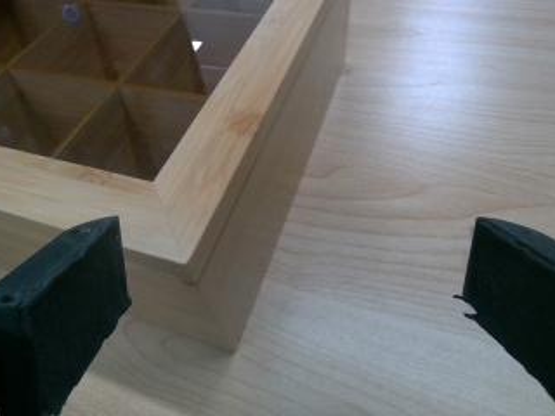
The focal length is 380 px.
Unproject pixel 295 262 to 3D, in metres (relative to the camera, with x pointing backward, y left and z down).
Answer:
(-0.197, -0.009, 0.028)

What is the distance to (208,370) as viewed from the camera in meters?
0.17

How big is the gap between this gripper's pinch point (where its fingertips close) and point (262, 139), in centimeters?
4.6

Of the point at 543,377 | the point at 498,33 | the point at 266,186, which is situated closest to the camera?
the point at 543,377

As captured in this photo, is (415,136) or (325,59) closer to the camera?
(325,59)

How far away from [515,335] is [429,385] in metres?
0.10

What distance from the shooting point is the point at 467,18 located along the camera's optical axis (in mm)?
316

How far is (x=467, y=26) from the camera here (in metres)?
0.31

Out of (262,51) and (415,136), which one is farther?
(415,136)

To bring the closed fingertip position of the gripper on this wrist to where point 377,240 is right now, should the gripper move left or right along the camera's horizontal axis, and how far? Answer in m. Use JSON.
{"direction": "right", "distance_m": 0.048}

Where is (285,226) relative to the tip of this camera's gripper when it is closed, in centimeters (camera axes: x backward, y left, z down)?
(-9.7, 0.0, 0.4)

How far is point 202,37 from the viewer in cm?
21.5

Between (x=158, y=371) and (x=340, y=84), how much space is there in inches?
8.74

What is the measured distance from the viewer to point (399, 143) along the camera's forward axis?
0.790 feet

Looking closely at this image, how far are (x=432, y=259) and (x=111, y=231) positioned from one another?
0.16m

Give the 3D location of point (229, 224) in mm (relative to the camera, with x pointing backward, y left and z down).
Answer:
(-130, 17, 6)

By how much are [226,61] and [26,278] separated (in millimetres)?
191

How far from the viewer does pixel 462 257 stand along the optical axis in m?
0.19

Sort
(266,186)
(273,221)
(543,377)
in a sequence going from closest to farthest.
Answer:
(543,377)
(266,186)
(273,221)

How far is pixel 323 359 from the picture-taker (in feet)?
0.55

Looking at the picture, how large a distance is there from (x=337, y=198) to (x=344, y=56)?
12.4 cm

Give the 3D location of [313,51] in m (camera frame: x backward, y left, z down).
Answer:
(-0.189, -0.018, -0.079)

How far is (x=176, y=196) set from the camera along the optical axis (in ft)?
0.39

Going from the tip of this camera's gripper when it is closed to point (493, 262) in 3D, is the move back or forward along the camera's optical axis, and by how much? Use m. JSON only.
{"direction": "back", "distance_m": 0.031}

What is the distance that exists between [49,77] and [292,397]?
18.9 centimetres

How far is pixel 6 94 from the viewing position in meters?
0.19

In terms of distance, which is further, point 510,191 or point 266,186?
point 510,191
